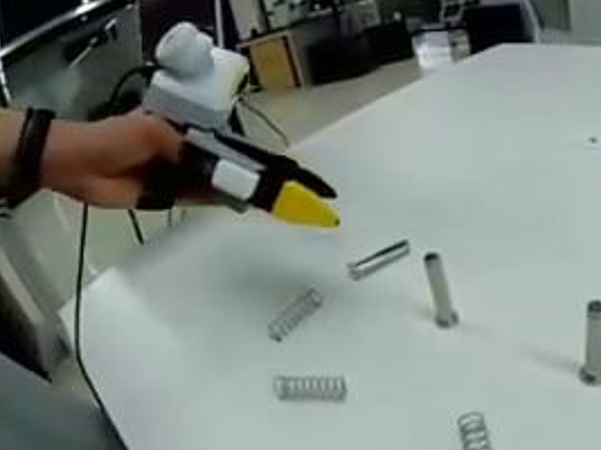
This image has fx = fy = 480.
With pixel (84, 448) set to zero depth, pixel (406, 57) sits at 183.0 in.
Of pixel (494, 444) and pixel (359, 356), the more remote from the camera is pixel (359, 356).
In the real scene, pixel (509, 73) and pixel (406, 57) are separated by 175.0 in, point to point.
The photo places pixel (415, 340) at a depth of 12.6 in.
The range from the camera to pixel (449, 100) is 31.4 in.
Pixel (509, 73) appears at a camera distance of 34.3 in.
